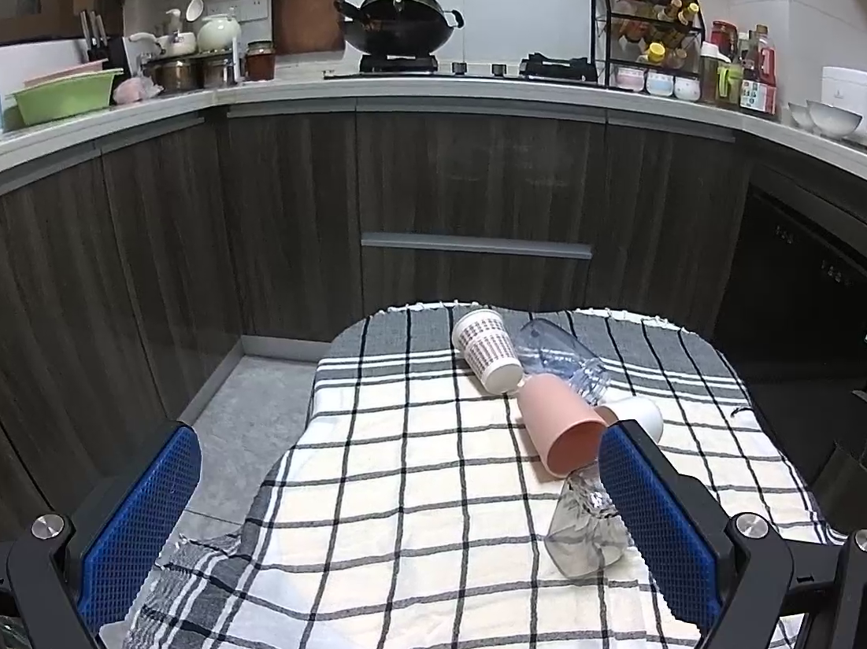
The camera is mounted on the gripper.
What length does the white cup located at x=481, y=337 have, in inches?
4.5in
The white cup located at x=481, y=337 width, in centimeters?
6.1cm
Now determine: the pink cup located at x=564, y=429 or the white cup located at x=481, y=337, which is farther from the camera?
The white cup
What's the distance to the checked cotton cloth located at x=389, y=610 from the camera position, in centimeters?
32.2cm
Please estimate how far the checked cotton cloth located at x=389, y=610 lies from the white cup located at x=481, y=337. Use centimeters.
35.6cm
